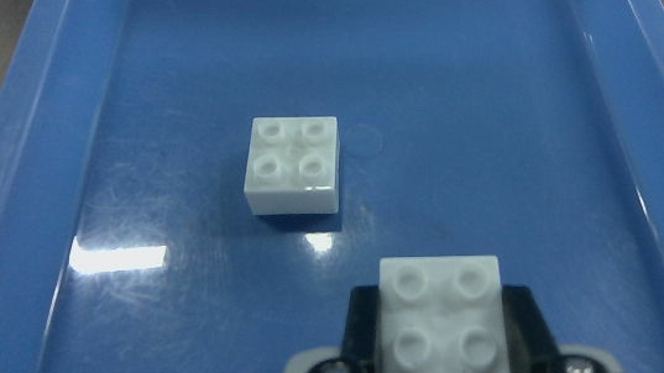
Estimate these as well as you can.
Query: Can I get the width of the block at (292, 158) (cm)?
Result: Side to side, the width of the block at (292, 158) is about 3.2 cm.
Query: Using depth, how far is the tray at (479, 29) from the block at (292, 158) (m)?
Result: Going straight from the tray at (479, 29) to the block at (292, 158) covers 0.117 m.
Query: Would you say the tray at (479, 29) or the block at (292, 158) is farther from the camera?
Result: From the camera's viewpoint, the farther of the tray at (479, 29) and the block at (292, 158) is the tray.
